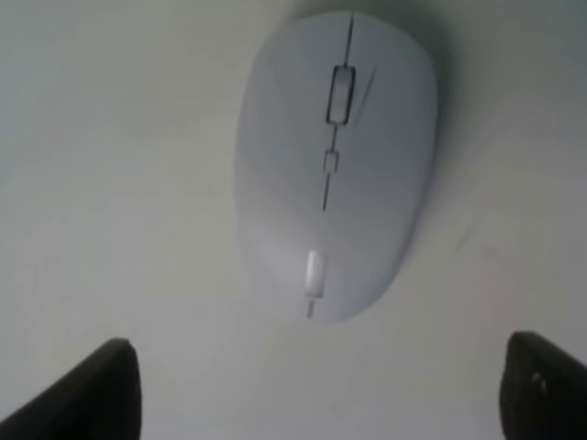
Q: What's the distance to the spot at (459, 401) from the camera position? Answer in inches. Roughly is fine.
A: 9
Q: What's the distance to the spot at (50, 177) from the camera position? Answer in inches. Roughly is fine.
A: 8
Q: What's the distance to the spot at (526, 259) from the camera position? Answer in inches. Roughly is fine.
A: 8
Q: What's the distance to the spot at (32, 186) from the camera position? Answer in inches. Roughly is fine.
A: 8
